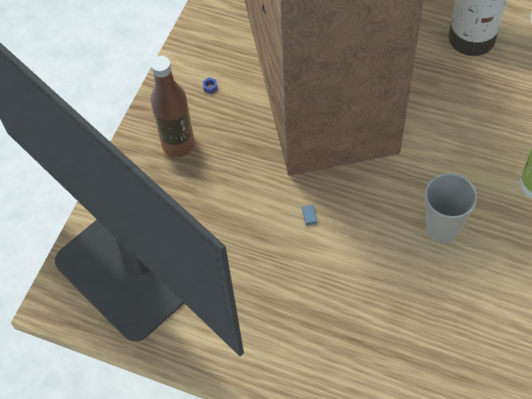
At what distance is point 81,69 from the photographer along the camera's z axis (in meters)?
2.938

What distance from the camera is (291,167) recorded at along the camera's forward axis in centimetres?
164.2

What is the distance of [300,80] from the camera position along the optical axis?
1.431m

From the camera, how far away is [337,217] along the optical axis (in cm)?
162.0

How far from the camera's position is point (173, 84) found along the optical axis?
1545 mm

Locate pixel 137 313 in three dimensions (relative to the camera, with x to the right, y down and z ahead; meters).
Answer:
(-0.207, 0.184, 1.537)

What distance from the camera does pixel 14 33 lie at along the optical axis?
9.903ft

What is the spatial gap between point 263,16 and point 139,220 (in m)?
0.544

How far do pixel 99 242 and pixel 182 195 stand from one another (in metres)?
0.164

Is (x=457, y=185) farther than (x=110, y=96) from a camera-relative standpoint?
No

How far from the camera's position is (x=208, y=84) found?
1766 mm

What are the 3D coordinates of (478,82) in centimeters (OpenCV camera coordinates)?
(38.8, -21.3, 174.6)

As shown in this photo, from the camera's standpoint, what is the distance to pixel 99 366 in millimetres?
2461

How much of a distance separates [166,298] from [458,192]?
1.654 feet

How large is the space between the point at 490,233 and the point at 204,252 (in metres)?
0.642

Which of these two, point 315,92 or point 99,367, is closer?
point 315,92

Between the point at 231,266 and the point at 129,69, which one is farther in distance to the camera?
the point at 129,69
